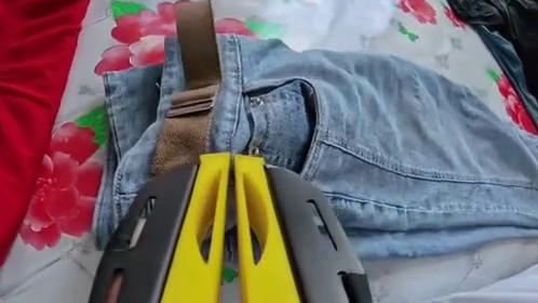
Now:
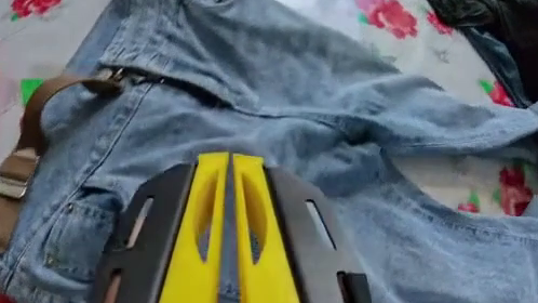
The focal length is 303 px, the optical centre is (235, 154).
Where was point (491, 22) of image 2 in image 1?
[500, 23]
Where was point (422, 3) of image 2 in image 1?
out of view
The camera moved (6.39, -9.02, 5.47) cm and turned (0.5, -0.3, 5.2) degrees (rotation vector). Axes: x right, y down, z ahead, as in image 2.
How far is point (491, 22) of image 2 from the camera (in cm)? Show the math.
Same point in image 1: (500, 23)
Lens distortion: too large to triangulate
Estimated depth ≈ 47.5 cm
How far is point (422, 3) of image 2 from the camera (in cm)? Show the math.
Same point in image 1: out of view, so can't triangulate
Estimated depth ≈ 51.3 cm
